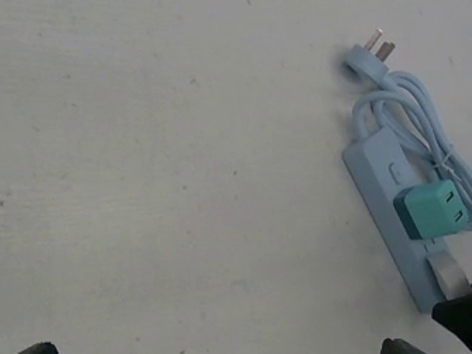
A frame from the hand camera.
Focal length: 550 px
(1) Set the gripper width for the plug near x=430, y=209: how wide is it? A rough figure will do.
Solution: 2 in.
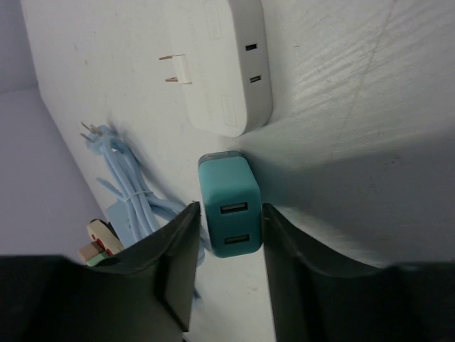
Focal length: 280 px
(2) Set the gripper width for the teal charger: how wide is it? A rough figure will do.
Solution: 1 in.
